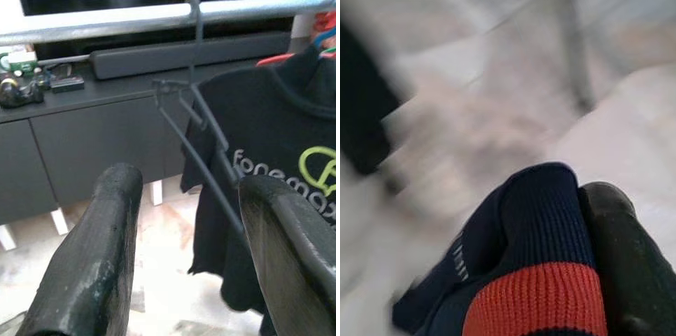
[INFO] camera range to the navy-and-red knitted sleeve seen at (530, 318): 5.7 cm.
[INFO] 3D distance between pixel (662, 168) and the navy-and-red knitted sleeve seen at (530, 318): 82.3 cm.
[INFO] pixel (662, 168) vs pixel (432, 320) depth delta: 69.7 cm.
